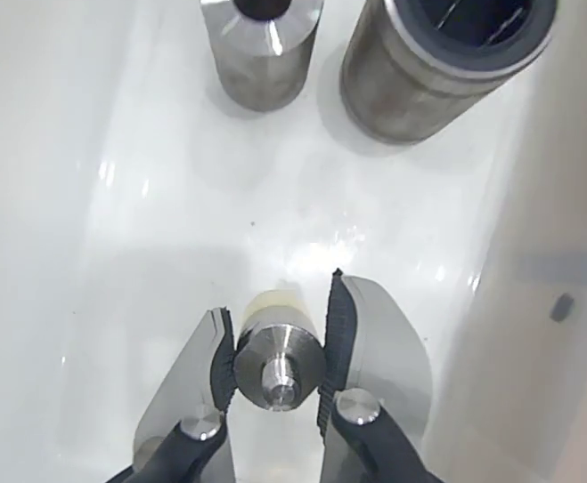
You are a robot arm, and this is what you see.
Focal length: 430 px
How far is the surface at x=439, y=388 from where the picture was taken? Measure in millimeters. I'd say 190 millimeters.
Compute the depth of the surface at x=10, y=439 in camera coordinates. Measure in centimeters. It's 16 centimeters away.
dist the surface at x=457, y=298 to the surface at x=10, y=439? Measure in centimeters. 20 centimeters
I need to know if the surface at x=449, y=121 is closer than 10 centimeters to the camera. no
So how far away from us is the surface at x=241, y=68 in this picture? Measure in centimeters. Approximately 15 centimeters.
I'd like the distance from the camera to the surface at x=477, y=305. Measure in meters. About 0.19 meters.
